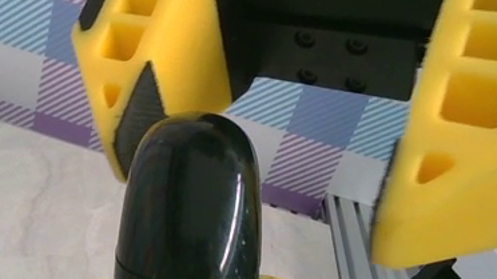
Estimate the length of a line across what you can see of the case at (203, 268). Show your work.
Physical size ≈ 1.9 cm
Opposite edges: (115, 268), (259, 268)
Apparent size = 259 - 115 = 144 px
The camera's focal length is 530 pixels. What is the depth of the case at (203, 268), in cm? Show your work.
Depth = focal length × physical size / apparent size = 530 × 1.9 / 144 = 7.0 cm
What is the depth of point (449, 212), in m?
0.086
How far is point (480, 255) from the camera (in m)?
0.398
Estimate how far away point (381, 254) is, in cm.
9.0
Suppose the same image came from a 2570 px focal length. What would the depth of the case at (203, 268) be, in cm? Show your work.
Depth = focal length × physical size / apparent size = 2570 × 1.9 / 144 = 33.9 cm
